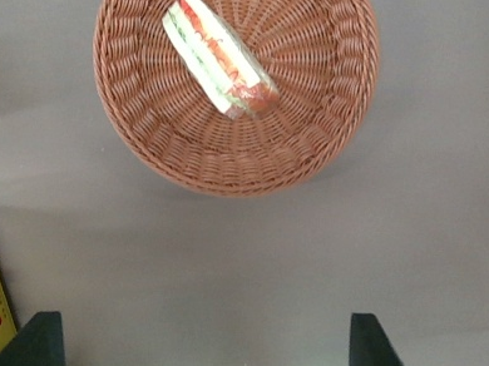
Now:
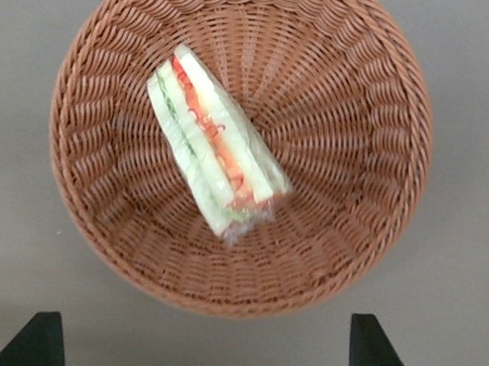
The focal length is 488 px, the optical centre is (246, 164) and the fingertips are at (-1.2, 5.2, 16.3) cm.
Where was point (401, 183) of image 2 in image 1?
[359, 79]
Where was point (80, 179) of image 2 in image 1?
[119, 98]
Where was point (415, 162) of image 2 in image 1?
[368, 61]
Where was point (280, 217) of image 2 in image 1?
[272, 119]
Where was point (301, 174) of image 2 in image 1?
[285, 83]
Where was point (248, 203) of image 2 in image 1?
[243, 89]
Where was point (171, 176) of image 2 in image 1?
[185, 93]
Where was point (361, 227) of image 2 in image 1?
[334, 118]
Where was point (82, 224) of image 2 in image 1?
[122, 132]
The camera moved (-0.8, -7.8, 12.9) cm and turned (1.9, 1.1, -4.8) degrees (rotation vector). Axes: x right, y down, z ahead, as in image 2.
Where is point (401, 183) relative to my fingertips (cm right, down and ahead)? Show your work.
In image 1: (359, 79)
Lens distortion: small
Without the rotation = (359, 79) rotated by (-1.9, -1.1, 4.8) degrees = (355, 105)
Parallax in y = 105 - 183 = -78 px
Pixels from centre = 105 - 164 = -59 px
Depth = (focal length * move down - pixels from centre * move ahead) / parallax = (488 * (-7.8) - (-59) * 12.9) / (-78) = (-3806.4 - (-761.1)) / (-78) = -3045.3 / (-78) = 39.0 cm
Right of the camera = (x - centre x) * depth / focal length = (401 - 246) * 39.0 / 488 = 12.4 cm
Down from the camera = (y - centre y) * depth / focal length = (183 - 164) * 39.0 / 488 = 1.5 cm
Offset = (right, down, depth) - fingertips = (12.4, 1.5, 39.0) - (-1.2, 5.2, 16.3) = (13.6, -3.7, 22.7) cm
Between the fingers? no
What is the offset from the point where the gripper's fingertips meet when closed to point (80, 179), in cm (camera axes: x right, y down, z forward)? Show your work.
In image 1: (119, 98)
Lens distortion: small
Without the rotation = (119, 98) rotated by (-1.9, -1.1, 4.8) degrees = (115, 103)
Parallax in y = 103 - 179 = -76 px
Pixels from centre = 103 - 164 = -61 px
Depth = (focal length * move down - pixels from centre * move ahead) / parallax = (488 * (-7.8) - (-61) * 12.9) / (-76) = (-3806.4 - (-786.9)) / (-76) = -3019.5 / (-76) = 39.7 cm
Right of the camera = (x - centre x) * depth / focal length = (80 - 246) * 39.7 / 488 = -13.5 cm
Down from the camera = (y - centre y) * depth / focal length = (179 - 164) * 39.7 / 488 = 1.2 cm
Offset = (right, down, depth) - fingertips = (-13.5, 1.2, 39.7) - (-1.2, 5.2, 16.3) = (-12.3, -4.0, 23.4) cm
Between the fingers? no
